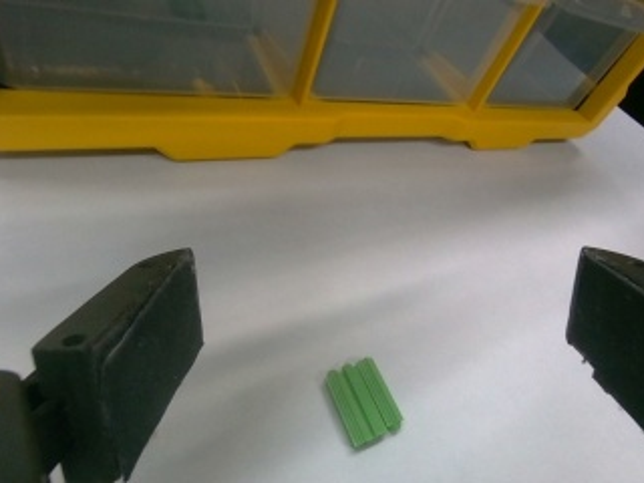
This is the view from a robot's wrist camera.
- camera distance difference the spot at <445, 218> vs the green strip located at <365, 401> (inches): 3.4
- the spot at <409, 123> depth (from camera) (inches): 9.7
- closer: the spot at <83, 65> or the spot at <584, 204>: spot at <83, 65>
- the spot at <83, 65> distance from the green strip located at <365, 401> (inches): 6.3
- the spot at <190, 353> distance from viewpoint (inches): 3.6
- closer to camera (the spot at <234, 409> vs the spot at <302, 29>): spot at <234, 409>
